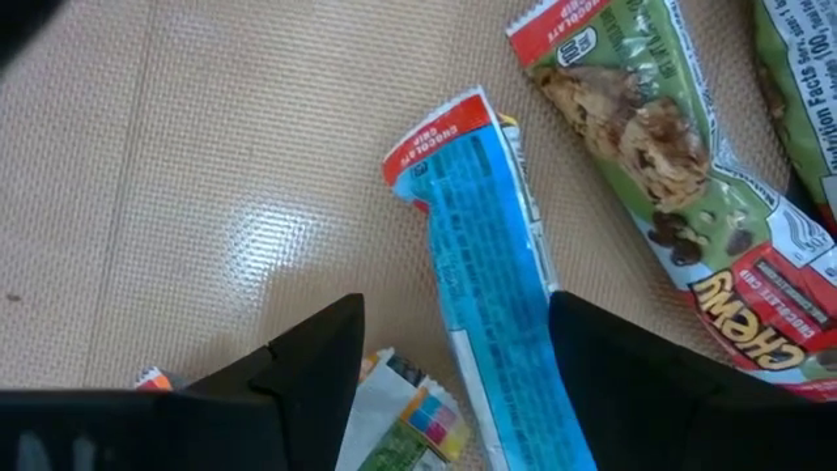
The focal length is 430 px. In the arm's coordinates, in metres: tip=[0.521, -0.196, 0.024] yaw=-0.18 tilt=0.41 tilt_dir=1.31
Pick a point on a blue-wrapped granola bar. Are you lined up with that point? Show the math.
Blue-wrapped granola bar: at (491, 263)
Going straight down, the gripper lands at: (458, 311)
Gap right in the picture: about 0.008 m
Gap up in the picture: about 0.013 m
Picture right, in the arm's axes = (cos(yaw), sin(yaw)) = (cos(-0.18), sin(-0.18)) = (0.984, -0.179)
Picture up, in the arm's axes = (-sin(yaw), cos(yaw)) = (0.179, 0.984)
Move = gap right * picture right + gap up * picture up = 0.008 * (0.984, -0.179) + 0.013 * (0.179, 0.984) = (0.010, 0.011) m
Goal = tip + move = (0.521, -0.196) + (0.010, 0.011) = (0.531, -0.185) m
Length of the move = sqrt(0.010^2 + 0.011^2) = 0.015 m
Lined up (within 0.02 m)? 0.015 < 0.02, so yes
